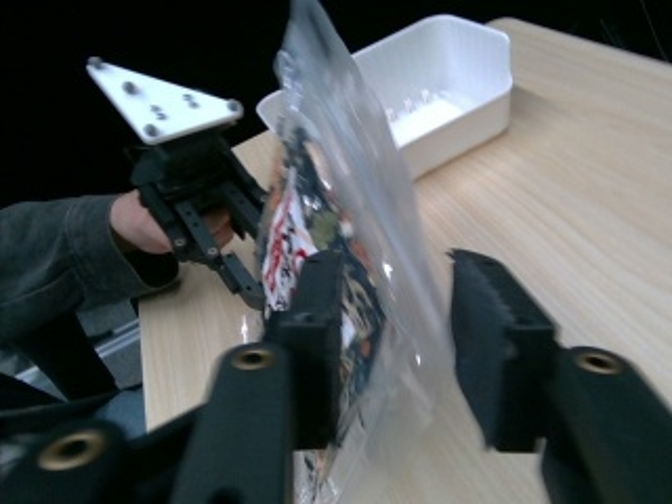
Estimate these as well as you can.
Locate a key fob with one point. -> key fob not found
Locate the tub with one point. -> (x=433, y=72)
